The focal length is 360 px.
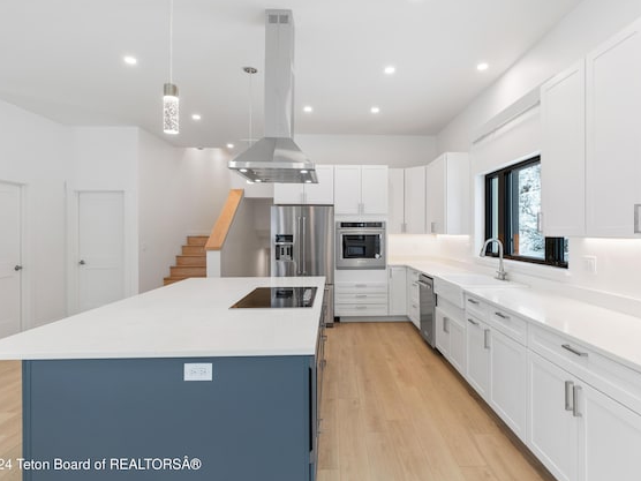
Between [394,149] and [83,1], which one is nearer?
[83,1]

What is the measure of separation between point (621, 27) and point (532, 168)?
1358mm

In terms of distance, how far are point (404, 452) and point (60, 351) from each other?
189cm

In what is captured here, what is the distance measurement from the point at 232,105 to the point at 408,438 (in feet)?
13.3

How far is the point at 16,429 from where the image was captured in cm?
256

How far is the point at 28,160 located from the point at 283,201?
3.28m

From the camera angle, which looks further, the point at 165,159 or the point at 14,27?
the point at 165,159

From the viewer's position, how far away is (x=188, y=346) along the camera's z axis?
1.46m

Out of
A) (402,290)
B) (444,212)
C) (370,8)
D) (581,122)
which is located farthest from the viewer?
(402,290)

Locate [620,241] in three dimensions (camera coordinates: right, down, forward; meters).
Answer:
(1.80, 0.01, 2.06)

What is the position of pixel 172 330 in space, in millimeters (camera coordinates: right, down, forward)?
(-679, 414, 1694)

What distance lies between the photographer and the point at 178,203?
7.01m

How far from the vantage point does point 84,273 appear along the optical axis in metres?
5.66

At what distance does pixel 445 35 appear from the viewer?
9.32 feet

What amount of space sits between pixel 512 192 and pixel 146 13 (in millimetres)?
3570

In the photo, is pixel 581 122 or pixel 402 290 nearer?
pixel 581 122

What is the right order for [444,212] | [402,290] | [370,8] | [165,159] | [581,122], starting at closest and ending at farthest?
[581,122]
[370,8]
[444,212]
[402,290]
[165,159]

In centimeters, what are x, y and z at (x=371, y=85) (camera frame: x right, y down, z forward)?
(56, -167, 385)

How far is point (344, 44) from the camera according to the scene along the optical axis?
302 cm

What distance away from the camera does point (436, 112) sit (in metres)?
4.67

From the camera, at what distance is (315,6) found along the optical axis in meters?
2.52

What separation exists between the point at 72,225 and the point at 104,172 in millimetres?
925

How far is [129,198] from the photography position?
18.2 ft
